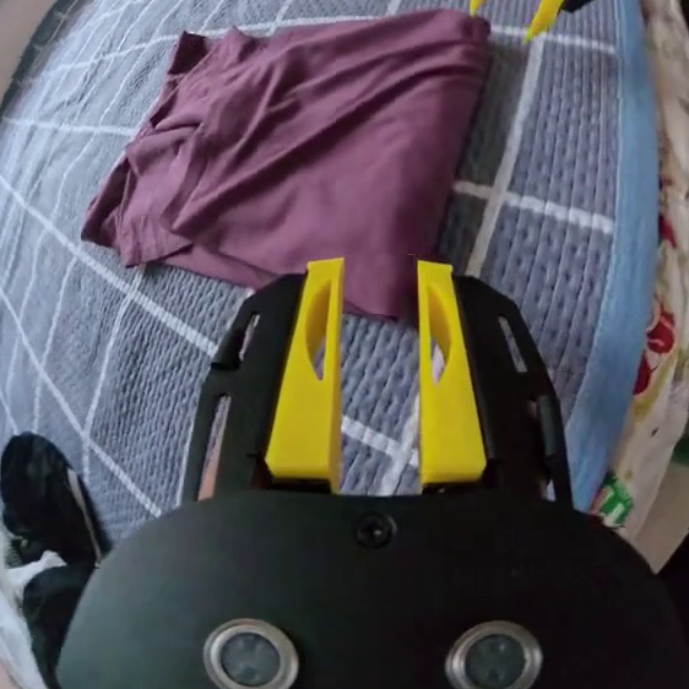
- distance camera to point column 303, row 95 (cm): 25.1
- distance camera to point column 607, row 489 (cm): 17.2
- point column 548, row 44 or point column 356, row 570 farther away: point column 548, row 44
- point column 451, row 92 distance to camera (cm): 20.5
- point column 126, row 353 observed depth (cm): 32.8
